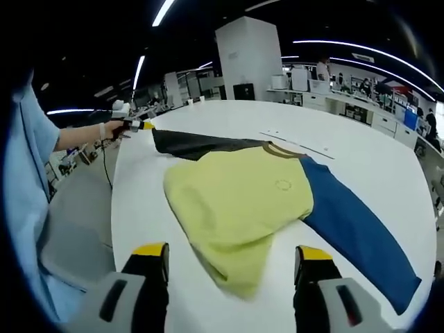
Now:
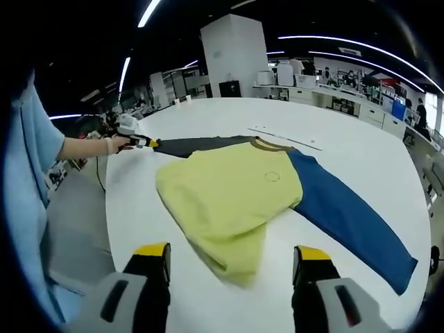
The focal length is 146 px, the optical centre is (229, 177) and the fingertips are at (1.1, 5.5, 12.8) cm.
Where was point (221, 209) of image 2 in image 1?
[228, 216]
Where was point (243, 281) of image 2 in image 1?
[245, 293]
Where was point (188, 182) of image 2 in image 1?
[196, 185]
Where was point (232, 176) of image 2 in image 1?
[242, 182]
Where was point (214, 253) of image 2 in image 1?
[216, 262]
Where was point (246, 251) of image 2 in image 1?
[249, 262]
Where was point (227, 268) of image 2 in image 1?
[228, 278]
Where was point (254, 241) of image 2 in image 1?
[259, 252]
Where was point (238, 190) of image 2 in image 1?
[247, 197]
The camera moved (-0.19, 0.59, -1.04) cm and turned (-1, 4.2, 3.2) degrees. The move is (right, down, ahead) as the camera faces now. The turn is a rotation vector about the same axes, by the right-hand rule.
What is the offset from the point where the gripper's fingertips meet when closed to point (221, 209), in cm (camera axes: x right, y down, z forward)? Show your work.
Match in image 1: (228, 216)
Lens distortion: small
Without the rotation = (228, 216) rotated by (1, -4.2, -3.2) degrees = (219, 214)
Parallax in y = 214 - 209 = 5 px, too small to triangulate
Depth: about 24.6 cm
Right of the camera: about -1.3 cm
Down from the camera: about 5.6 cm
From the fingertips = (right, down, depth) - fingertips = (-1.3, 5.6, 24.6) - (1.1, 5.5, 12.8) = (-2.4, 0.1, 11.8) cm
Is that point where the fingertips would close? no
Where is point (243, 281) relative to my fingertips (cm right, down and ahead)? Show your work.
Match in image 1: (245, 293)
Lens distortion: too large to triangulate
Depth: about 15.6 cm
Right of the camera: about 1.9 cm
Down from the camera: about 13.7 cm
From the fingertips = (right, down, depth) - fingertips = (1.9, 13.7, 15.6) - (1.1, 5.5, 12.8) = (0.8, 8.2, 2.8) cm
Is that point where the fingertips would close? no
